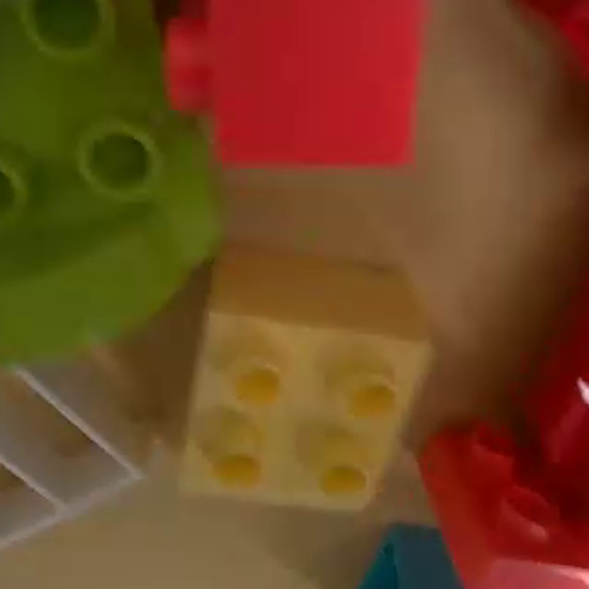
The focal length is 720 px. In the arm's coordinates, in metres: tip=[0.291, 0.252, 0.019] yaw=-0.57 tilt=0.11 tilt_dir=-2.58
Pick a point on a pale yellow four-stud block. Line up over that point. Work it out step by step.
Pale yellow four-stud block: pixel (307, 377)
Where the gripper would land: (290, 456)
Error right in the image: about 0.002 m
Error up in the image: about 0.015 m
Image right, in the arm's axes = (cos(yaw), sin(yaw)) = (cos(-0.57), sin(-0.57)) = (0.842, -0.540)
Image up, in the arm's axes = (-sin(yaw), cos(yaw)) = (0.540, 0.842)
Move = error right * image right + error up * image up = 0.002 * (0.842, -0.540) + 0.015 * (0.540, 0.842) = (0.010, 0.012) m
Goal = tip + move = (0.291, 0.252) + (0.010, 0.012) = (0.301, 0.264) m
Length of the move = sqrt(0.010^2 + 0.012^2) = 0.016 m
Lined up before the move (within 0.02 m)? 0.016 < 0.02, so yes
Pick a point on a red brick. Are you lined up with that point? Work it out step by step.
Red brick: pixel (314, 11)
Where the gripper would land: (290, 456)
Error right in the image: about 0.002 m
Error up in the image: about 0.067 m
Image right, in the arm's axes = (cos(yaw), sin(yaw)) = (cos(-0.57), sin(-0.57)) = (0.842, -0.540)
Image up, in the arm's axes = (-sin(yaw), cos(yaw)) = (0.540, 0.842)
Move = error right * image right + error up * image up = 0.002 * (0.842, -0.540) + 0.067 * (0.540, 0.842) = (0.038, 0.055) m
Goal = tip + move = (0.291, 0.252) + (0.038, 0.055) = (0.329, 0.307) m
Length of the move = sqrt(0.038^2 + 0.055^2) = 0.067 m
Lined up (within 0.02 m)? 0.067 >= 0.02, so no
